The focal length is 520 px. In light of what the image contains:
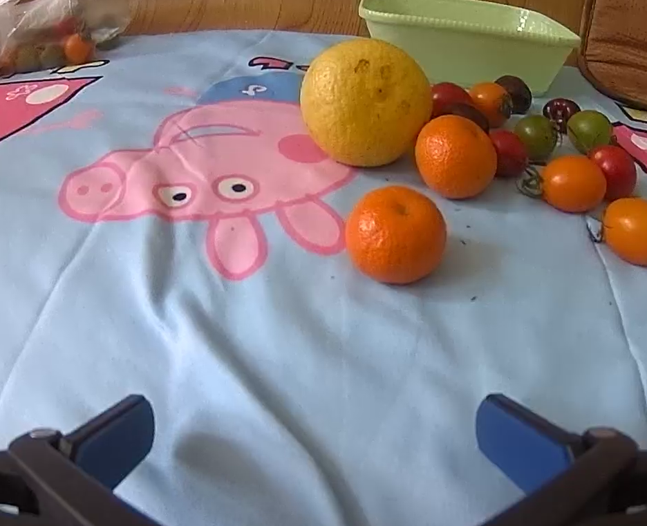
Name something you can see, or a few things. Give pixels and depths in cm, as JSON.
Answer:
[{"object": "cloth", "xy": [240, 359], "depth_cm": 17.0}, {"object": "mandarin", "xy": [396, 236], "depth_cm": 18.2}, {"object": "bowl", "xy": [469, 41], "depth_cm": 32.9}, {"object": "grapefruit", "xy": [366, 103], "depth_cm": 23.1}]

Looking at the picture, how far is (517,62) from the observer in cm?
33.6

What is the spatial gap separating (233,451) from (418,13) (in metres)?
0.45

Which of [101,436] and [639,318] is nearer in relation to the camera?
[101,436]

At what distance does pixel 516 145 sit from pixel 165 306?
0.617 feet

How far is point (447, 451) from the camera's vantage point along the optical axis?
144 mm

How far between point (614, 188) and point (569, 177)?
0.03 metres

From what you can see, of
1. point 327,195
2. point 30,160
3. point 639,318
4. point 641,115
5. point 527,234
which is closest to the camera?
point 639,318

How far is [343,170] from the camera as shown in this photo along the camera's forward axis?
26.1 centimetres

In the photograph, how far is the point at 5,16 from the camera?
1.329 ft

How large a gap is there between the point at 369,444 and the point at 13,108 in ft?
1.26

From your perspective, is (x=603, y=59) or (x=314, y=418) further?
(x=603, y=59)

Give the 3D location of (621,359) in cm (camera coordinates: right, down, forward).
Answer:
(11.1, 3.5, 16.7)

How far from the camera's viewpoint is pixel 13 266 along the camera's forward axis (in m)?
0.21

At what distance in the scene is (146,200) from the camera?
0.772ft

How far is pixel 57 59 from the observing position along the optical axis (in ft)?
1.43

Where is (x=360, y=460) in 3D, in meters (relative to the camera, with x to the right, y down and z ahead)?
(0.011, 0.058, 0.143)

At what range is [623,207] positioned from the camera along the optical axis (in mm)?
202
